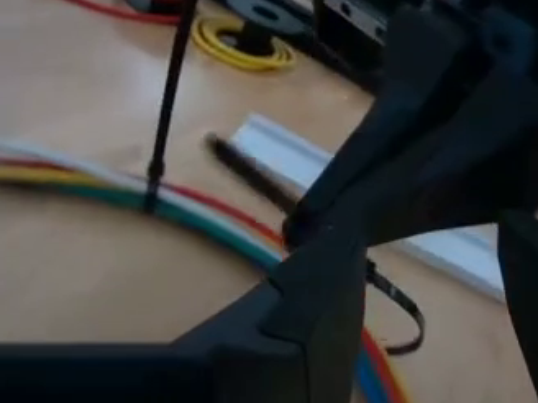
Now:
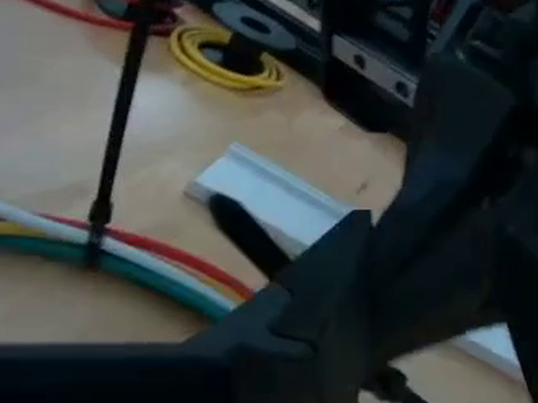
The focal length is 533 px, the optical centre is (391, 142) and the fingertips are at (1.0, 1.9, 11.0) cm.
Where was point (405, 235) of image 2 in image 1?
[363, 152]
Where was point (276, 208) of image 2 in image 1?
[292, 167]
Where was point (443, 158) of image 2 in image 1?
[403, 90]
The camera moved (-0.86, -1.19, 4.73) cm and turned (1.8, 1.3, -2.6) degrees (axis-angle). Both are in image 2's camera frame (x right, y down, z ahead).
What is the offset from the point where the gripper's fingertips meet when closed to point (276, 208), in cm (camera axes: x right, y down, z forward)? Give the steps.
In image 1: (292, 167)
Lens distortion: small
Corrected for the turn = (292, 167) rotated by (-1.8, -1.3, 2.6) degrees = (278, 179)
Parallax in y = 179 − 208 = -29 px
Pixels from centre = 179 − 142 = 37 px
Depth = (focal length × move down − pixels from centre × move ahead) ÷ parallax = (533 × (-1.19) − 37 × 4.73) ÷ (-29) = (-634.27 − 175.01) ÷ (-29) = -809.28 ÷ (-29) = 27.9 cm
Right of the camera = (x − centre x) × depth ÷ focal length = (276 − 391) × 27.9 ÷ 533 = -6.0 cm
Down from the camera = (y − centre y) × depth ÷ focal length = (208 − 142) × 27.9 ÷ 533 = 3.5 cm
From the fingertips = (right, down, depth) − fingertips = (-6.0, 3.5, 27.9) − (1.0, 1.9, 11.0) = (-7.0, 1.6, 16.9) cm
If I closed now, would that point be between the fingertips? no
